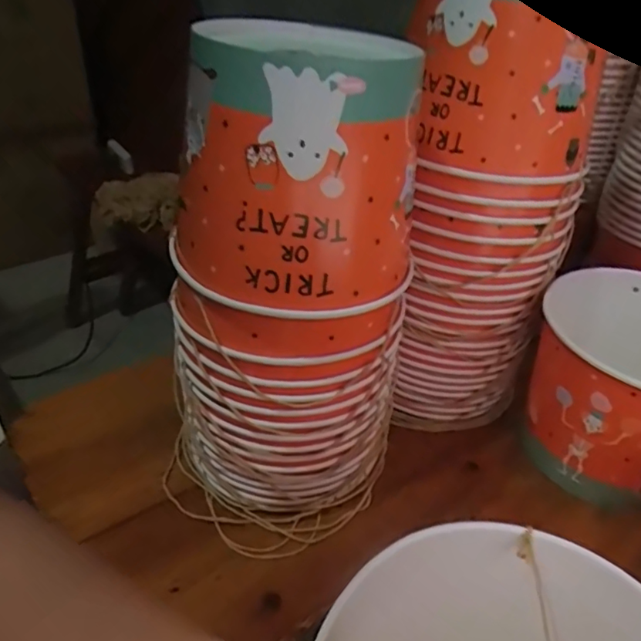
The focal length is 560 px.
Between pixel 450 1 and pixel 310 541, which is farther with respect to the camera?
pixel 310 541

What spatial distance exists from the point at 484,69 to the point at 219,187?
0.198m

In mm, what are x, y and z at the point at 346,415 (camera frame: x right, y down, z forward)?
(18, 66, 391)

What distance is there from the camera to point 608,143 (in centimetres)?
56.3

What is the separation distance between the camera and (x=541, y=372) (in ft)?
1.508

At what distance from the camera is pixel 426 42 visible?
38.9 cm

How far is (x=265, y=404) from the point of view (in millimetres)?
372

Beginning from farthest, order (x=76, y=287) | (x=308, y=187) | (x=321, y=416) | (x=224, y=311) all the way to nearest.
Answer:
(x=76, y=287), (x=321, y=416), (x=224, y=311), (x=308, y=187)

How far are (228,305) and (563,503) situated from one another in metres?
0.312

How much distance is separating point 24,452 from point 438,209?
387 mm

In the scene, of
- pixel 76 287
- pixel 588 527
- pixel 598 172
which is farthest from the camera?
pixel 76 287

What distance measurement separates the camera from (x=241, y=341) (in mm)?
347

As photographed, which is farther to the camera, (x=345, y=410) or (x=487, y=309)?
(x=487, y=309)

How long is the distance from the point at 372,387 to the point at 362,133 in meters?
0.177

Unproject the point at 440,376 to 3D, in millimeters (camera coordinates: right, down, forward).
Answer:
(102, 47, 482)

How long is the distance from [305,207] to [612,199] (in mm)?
405

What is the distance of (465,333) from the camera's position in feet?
1.507

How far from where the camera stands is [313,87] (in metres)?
0.271

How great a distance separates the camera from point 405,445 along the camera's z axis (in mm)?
490

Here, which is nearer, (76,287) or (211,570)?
(211,570)

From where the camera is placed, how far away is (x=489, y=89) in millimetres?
373

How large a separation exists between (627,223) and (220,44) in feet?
1.378

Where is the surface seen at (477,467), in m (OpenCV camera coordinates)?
(0.132, 0.124, 0.473)
